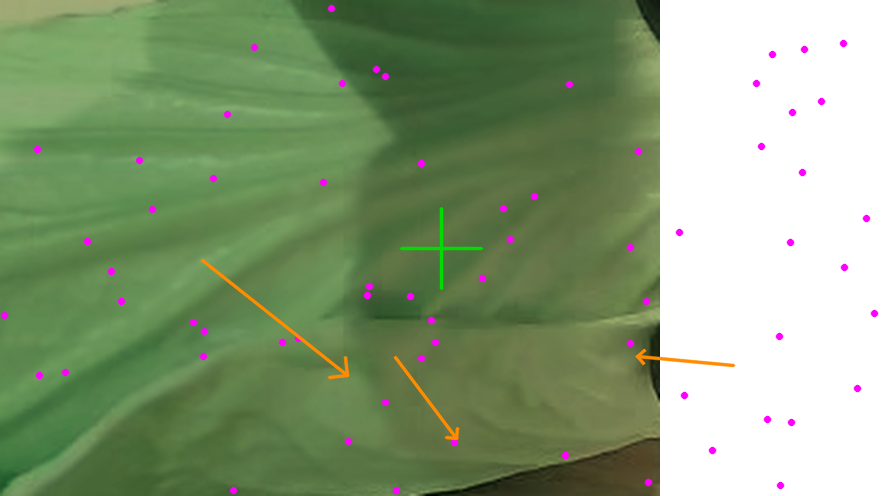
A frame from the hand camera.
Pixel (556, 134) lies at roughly four inches from the camera.
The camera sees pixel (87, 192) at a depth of five inches.
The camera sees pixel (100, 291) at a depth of five inches.
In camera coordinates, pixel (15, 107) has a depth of five inches.
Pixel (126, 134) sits five inches from the camera.
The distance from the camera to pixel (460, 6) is five inches.
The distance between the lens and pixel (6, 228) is five inches.
